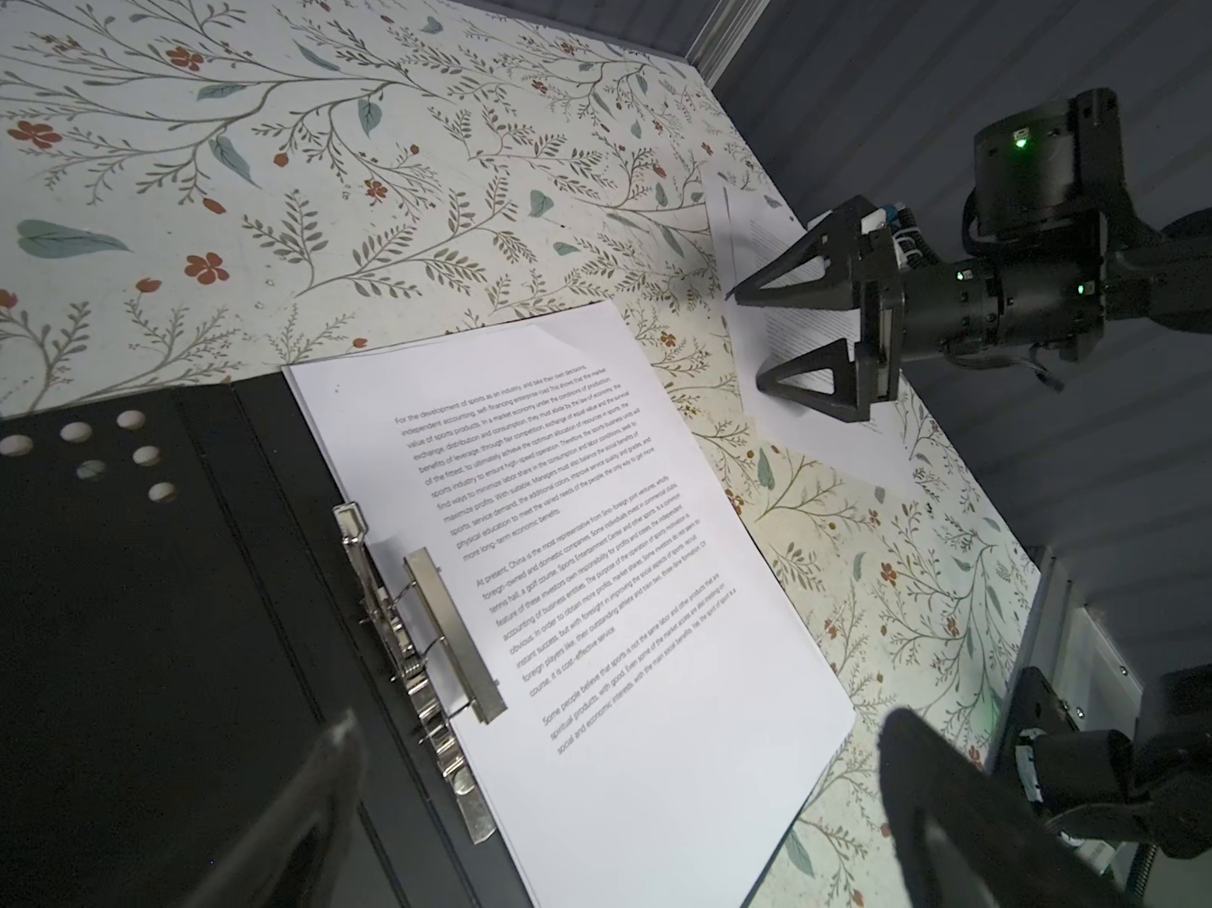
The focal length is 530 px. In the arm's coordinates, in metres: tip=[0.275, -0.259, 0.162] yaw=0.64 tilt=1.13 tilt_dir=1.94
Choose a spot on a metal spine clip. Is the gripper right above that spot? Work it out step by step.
Metal spine clip: at (383, 618)
Spot straight below the gripper: (424, 787)
Offset right in the picture: about -0.028 m
Offset up in the picture: about 0.052 m
Picture right, in the arm's axes = (cos(yaw), sin(yaw)) = (cos(0.64), sin(0.64)) = (0.802, 0.597)
Picture up, in the arm's axes = (-sin(yaw), cos(yaw)) = (-0.597, 0.802)
Move = offset right * picture right + offset up * picture up = -0.028 * (0.802, 0.597) + 0.052 * (-0.597, 0.802) = (-0.053, 0.025) m
Target = tip + move = (0.275, -0.259) + (-0.053, 0.025) = (0.222, -0.234) m
Length of the move = sqrt((-0.053)^2 + 0.025^2) = 0.059 m
Lined up (within 0.02 m)? 0.059 >= 0.02, so no
